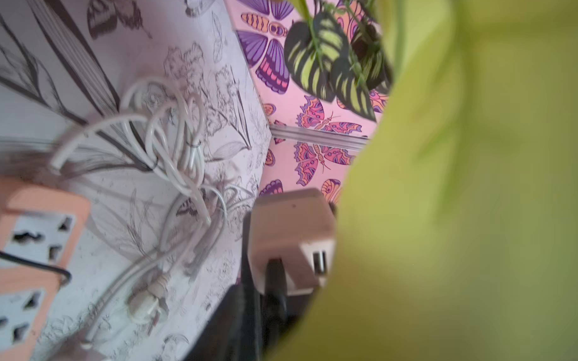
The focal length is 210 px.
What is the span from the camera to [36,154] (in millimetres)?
145

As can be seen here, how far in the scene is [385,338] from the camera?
0.216 ft

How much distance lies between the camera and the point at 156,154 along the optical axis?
0.25 metres

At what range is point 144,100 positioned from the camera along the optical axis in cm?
21.7

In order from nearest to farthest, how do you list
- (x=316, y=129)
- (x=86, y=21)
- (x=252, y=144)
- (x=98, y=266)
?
(x=86, y=21)
(x=98, y=266)
(x=252, y=144)
(x=316, y=129)

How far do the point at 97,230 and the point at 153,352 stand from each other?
0.786 feet

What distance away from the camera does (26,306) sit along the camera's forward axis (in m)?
0.13

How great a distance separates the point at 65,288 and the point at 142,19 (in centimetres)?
25.2

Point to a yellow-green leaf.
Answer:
[460,188]

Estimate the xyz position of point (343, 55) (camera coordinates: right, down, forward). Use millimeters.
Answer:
(42, -90, 165)

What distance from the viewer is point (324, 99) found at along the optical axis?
176 millimetres

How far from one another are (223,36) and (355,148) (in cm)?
53.0

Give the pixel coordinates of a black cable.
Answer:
[275,277]

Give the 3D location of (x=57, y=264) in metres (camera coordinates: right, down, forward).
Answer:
(-0.168, 0.057, 0.145)

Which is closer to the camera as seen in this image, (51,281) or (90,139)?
(51,281)

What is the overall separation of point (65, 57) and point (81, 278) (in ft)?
0.60

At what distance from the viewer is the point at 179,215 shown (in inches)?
12.70

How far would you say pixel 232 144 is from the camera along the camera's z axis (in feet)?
1.53

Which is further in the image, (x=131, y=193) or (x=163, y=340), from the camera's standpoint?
(x=163, y=340)
